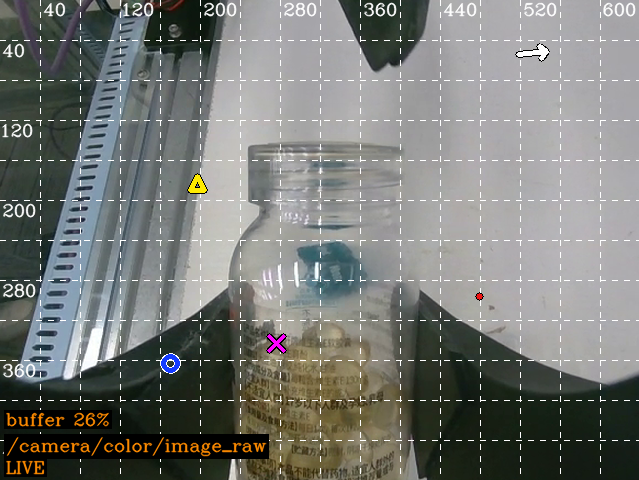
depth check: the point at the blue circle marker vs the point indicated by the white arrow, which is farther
The point indicated by the white arrow.
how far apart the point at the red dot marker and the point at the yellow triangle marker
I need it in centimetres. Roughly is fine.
Approx. 25 centimetres.
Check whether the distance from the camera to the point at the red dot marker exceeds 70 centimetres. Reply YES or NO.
NO.
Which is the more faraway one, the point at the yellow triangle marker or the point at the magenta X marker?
The point at the yellow triangle marker.
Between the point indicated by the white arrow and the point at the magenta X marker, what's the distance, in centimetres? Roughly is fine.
Approx. 39 centimetres.
